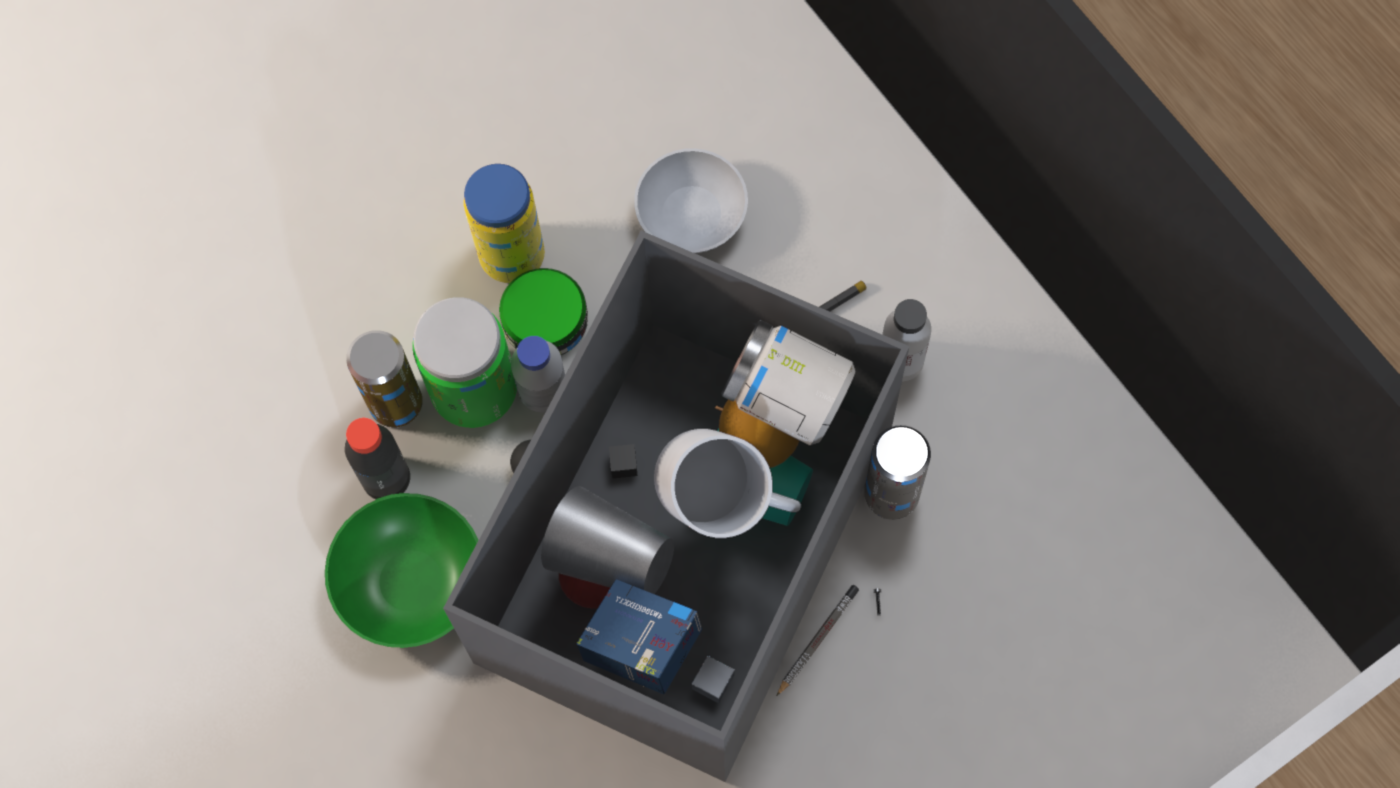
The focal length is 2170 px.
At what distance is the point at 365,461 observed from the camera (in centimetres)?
197.9

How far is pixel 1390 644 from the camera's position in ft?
7.172

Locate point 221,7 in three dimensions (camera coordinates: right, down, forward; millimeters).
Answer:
(-498, -402, 2260)

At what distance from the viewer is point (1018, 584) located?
6.708ft

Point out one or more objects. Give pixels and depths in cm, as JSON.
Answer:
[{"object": "box", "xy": [639, 636], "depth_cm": 187.8}, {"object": "mug", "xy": [716, 483], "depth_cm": 194.4}]

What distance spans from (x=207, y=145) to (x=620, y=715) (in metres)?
0.749

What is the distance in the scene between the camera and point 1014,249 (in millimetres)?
2454

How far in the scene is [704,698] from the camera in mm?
2011

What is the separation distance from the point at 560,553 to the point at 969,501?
41.1 centimetres

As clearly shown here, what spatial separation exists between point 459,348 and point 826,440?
36.9cm

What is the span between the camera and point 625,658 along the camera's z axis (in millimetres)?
1867

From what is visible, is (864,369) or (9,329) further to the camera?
(9,329)

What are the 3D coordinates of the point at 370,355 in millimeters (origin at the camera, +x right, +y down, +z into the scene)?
(-302, -35, 1987)

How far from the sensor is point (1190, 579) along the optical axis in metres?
2.043

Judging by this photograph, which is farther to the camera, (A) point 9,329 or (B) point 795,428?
(A) point 9,329

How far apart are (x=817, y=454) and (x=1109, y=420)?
28.4 cm

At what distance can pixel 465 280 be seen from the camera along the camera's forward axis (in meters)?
2.155

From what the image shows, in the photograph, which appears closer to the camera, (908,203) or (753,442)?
(753,442)
